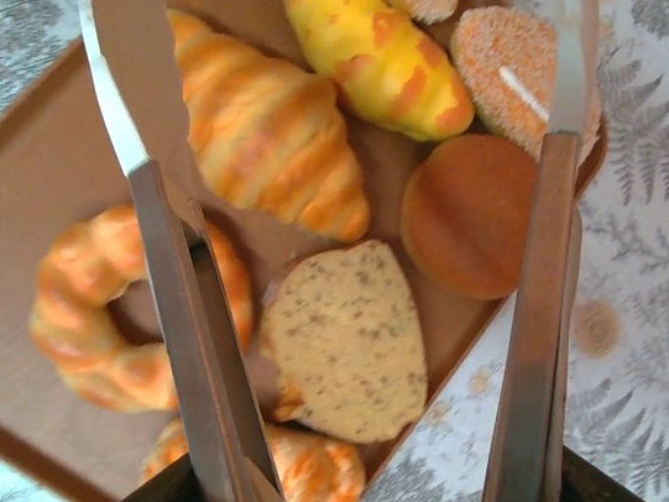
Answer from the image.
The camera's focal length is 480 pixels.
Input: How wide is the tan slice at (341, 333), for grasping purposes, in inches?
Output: 3.3 inches
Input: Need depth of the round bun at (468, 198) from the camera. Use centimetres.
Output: 25.4 centimetres
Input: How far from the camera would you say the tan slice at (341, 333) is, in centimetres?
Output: 26.2 centimetres
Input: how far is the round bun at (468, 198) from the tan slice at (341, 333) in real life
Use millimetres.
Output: 98 millimetres
